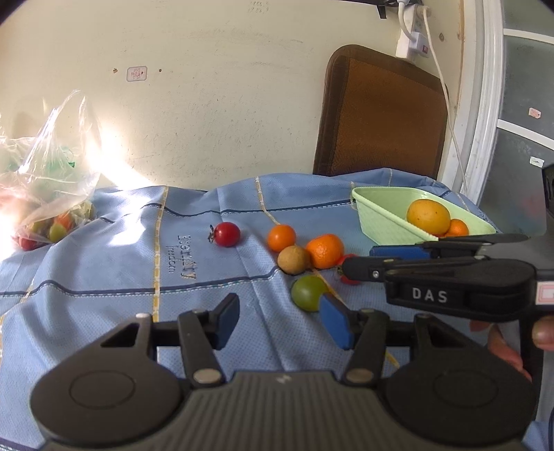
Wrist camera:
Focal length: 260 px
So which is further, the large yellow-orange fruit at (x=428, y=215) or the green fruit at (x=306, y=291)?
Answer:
the large yellow-orange fruit
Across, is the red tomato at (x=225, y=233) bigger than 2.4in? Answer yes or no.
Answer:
no
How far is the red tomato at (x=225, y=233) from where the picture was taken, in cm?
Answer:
26.4cm
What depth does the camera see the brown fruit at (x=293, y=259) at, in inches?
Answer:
8.9in
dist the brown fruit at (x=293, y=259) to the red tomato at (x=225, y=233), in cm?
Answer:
8.1cm
